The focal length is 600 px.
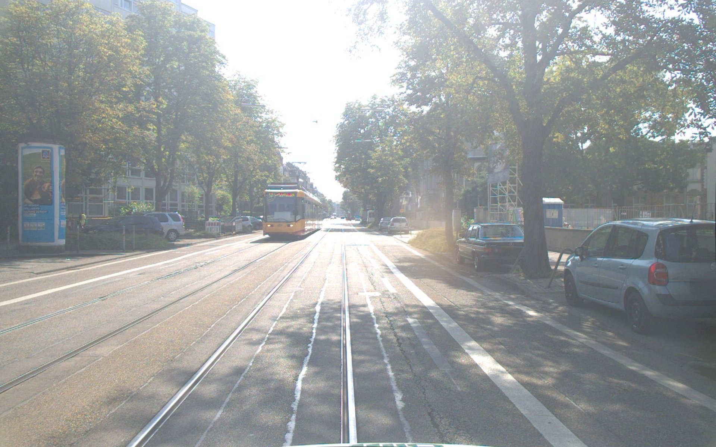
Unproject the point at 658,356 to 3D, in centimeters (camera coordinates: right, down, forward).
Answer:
(350, 155, 715)

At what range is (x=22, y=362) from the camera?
6158mm

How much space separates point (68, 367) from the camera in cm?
592

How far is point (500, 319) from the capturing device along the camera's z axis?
9.19m

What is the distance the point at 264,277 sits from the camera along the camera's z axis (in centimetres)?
1437

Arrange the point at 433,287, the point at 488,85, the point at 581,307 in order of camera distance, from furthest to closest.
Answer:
the point at 488,85 > the point at 433,287 > the point at 581,307

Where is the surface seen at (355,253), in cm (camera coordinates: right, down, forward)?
(-31, 125, 2327)

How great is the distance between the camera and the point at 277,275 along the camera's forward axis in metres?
14.9

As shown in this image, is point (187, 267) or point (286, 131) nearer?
point (187, 267)

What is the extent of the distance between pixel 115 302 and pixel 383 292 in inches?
192

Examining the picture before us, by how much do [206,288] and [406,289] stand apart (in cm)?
411

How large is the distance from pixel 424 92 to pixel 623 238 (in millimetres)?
18529

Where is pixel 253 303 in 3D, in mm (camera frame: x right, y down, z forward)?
(-1872, 1350, 10249)

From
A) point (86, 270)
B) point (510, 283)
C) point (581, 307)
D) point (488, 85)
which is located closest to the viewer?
point (581, 307)

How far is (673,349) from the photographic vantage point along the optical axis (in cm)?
746

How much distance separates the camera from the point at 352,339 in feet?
24.0

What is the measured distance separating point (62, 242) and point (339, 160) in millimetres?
53280

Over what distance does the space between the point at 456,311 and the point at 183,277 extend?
742 centimetres

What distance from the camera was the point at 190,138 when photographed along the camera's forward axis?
140ft

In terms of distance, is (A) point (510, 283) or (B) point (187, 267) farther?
(B) point (187, 267)

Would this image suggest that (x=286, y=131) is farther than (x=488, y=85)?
Yes

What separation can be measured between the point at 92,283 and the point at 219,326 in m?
6.44

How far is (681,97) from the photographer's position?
15189 mm
